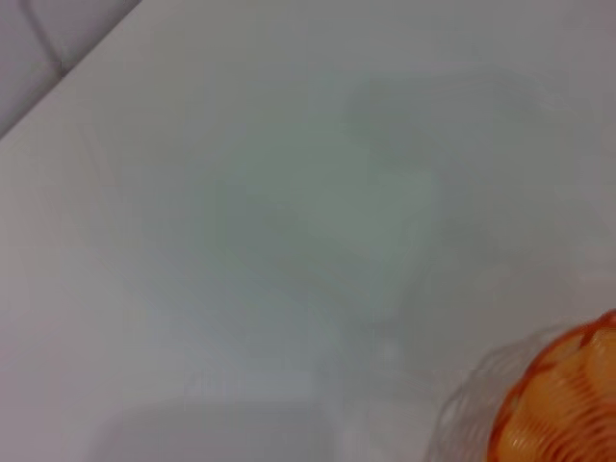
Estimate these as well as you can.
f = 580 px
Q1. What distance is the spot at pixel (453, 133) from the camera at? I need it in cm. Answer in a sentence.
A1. From the look of it, the spot at pixel (453, 133) is 33.9 cm from the camera.

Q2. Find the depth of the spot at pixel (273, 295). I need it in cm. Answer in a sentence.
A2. Relative to the camera, the spot at pixel (273, 295) sits at a depth of 30.1 cm.

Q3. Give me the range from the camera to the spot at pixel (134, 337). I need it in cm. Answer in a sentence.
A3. The spot at pixel (134, 337) appears at a camera distance of 29.5 cm.

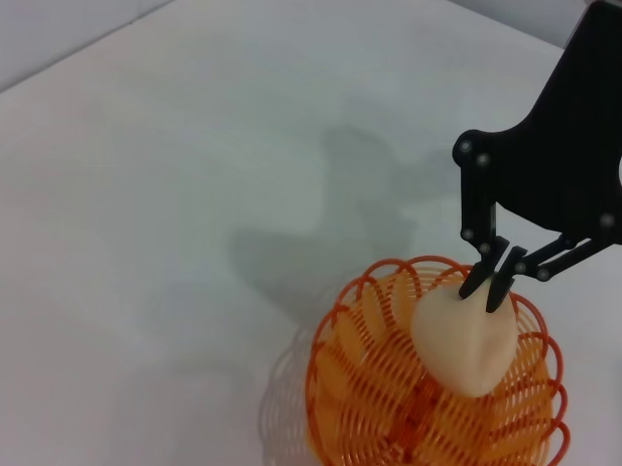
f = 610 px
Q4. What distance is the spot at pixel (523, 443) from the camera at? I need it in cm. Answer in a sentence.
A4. From the look of it, the spot at pixel (523, 443) is 31.6 cm from the camera.

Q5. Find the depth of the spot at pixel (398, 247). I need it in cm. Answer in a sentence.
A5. Relative to the camera, the spot at pixel (398, 247) sits at a depth of 46.0 cm.

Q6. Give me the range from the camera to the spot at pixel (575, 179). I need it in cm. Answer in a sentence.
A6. The spot at pixel (575, 179) appears at a camera distance of 23.2 cm.

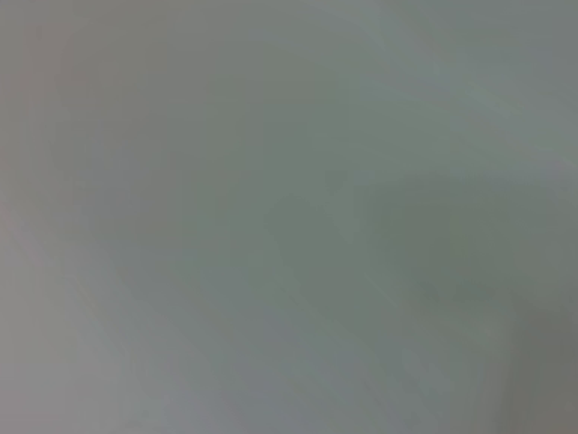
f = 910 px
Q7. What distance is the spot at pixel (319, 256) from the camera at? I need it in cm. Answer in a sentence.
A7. From the look of it, the spot at pixel (319, 256) is 33.9 cm from the camera.

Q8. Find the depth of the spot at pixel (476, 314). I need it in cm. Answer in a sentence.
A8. Relative to the camera, the spot at pixel (476, 314) sits at a depth of 32.9 cm.

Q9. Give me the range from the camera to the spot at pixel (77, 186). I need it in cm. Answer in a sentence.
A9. The spot at pixel (77, 186) appears at a camera distance of 35.0 cm.

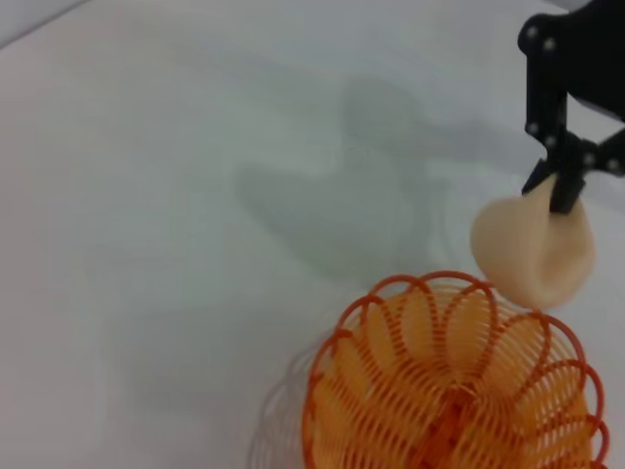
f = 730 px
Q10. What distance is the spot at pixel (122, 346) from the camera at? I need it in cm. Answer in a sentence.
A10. From the look of it, the spot at pixel (122, 346) is 36.3 cm from the camera.

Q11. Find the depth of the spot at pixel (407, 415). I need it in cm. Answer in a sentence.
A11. Relative to the camera, the spot at pixel (407, 415) sits at a depth of 35.8 cm.

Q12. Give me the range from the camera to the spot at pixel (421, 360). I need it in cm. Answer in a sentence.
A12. The spot at pixel (421, 360) appears at a camera distance of 38.3 cm.

